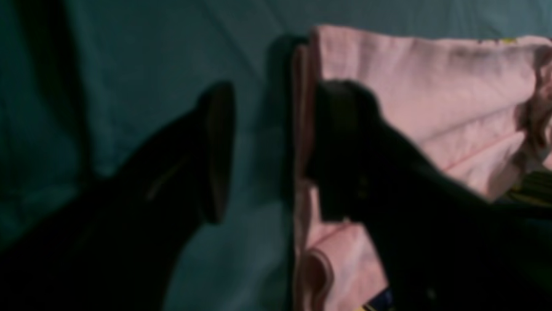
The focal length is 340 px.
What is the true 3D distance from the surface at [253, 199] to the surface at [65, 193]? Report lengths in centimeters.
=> 9.1 centimeters or so.
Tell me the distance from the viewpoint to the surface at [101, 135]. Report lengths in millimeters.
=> Looks like 127 millimeters.
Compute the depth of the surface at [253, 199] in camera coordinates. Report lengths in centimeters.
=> Depth: 19.0 centimeters.
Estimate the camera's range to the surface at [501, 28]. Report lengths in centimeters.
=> That's 34.3 centimeters.
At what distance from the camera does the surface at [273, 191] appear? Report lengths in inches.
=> The surface at [273, 191] sits about 7.8 inches away.
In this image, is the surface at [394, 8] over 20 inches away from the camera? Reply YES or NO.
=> NO
